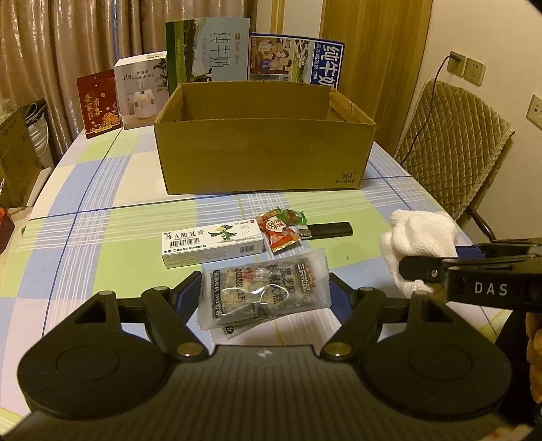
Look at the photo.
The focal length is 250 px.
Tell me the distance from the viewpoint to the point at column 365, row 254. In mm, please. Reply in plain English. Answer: Maybe 333 millimeters.
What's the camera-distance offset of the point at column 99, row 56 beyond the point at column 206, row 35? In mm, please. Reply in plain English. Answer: 531 millimeters behind.
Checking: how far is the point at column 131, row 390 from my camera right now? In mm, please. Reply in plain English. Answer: Looks like 41 millimeters.
